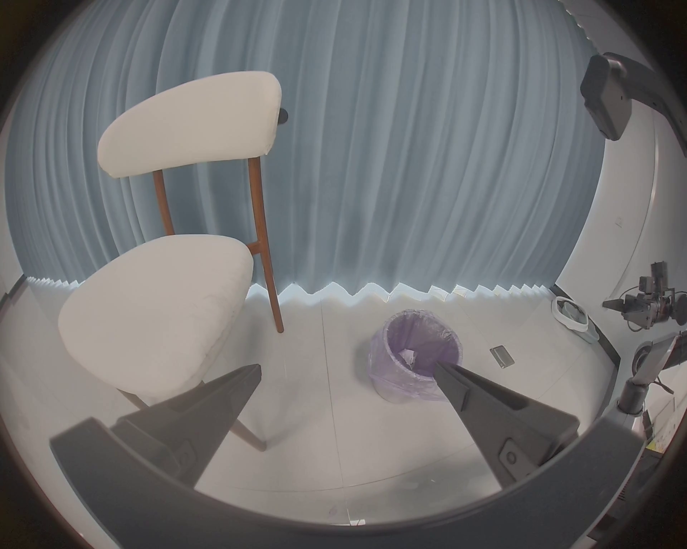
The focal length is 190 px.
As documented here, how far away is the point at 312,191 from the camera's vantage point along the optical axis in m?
0.601

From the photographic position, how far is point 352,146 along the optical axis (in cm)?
59.2

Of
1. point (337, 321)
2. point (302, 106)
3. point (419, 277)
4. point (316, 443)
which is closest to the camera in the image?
point (316, 443)

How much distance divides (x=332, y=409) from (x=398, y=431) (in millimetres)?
216

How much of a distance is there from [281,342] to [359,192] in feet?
2.118

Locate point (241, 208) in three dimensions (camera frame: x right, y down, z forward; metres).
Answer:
(-0.392, -0.253, 0.637)

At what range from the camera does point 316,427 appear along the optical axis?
0.438 meters

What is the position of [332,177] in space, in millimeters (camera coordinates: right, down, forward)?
(-40, -348, 621)

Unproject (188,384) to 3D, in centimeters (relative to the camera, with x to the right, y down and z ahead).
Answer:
(-16.0, 11.4, 13.8)

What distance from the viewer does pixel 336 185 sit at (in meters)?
0.659

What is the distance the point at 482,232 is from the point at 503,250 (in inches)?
12.43

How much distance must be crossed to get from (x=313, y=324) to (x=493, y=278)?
1.195 meters

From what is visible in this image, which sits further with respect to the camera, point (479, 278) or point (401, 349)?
point (479, 278)

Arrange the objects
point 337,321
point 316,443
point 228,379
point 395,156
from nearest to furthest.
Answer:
point 228,379
point 316,443
point 395,156
point 337,321

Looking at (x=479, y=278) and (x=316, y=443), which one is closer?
(x=316, y=443)

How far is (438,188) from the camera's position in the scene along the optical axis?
716 millimetres

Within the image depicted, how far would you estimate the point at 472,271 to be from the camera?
1000 mm

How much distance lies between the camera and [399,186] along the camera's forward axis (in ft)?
2.335

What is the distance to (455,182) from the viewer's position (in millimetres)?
672

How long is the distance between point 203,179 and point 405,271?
1.006m

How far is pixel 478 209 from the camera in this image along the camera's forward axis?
757 mm

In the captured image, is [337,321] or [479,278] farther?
[479,278]

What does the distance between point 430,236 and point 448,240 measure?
87 mm
